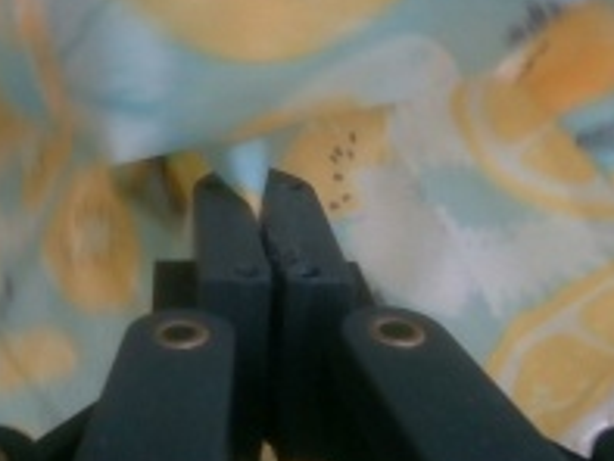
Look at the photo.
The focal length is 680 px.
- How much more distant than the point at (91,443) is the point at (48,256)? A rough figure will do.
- Approximately 149 mm.
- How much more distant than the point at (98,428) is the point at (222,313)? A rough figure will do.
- Approximately 25 mm.
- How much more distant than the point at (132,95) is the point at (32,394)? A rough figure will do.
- Approximately 67 mm.
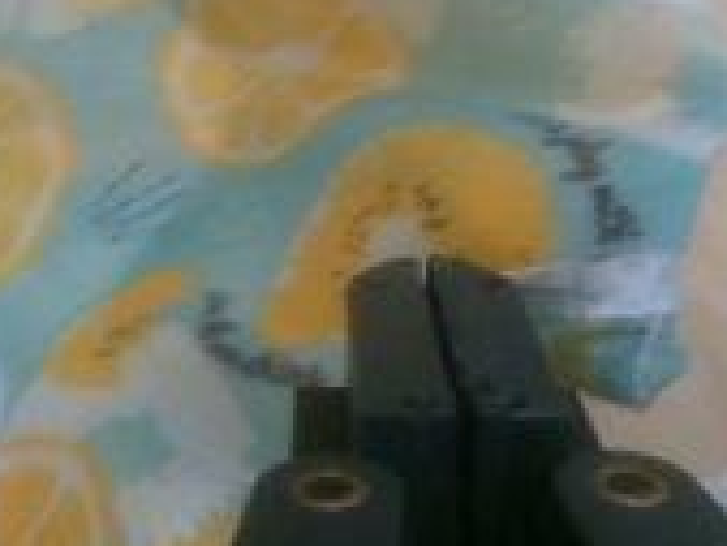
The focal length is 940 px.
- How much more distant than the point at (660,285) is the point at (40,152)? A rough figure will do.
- Approximately 47 mm.
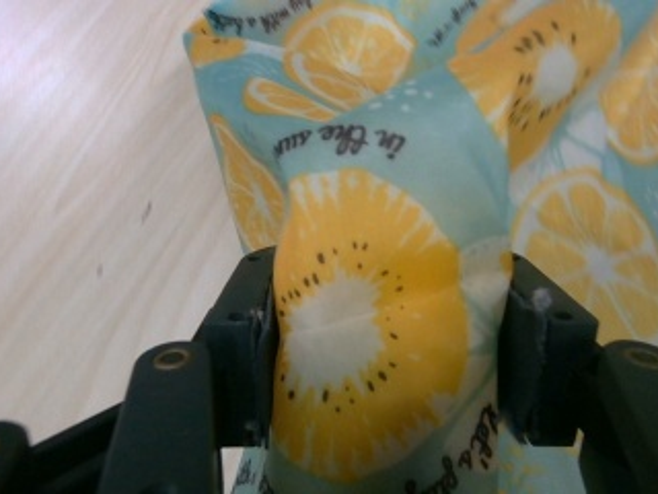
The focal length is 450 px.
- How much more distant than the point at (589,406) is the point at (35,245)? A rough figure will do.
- Approximately 142 mm.
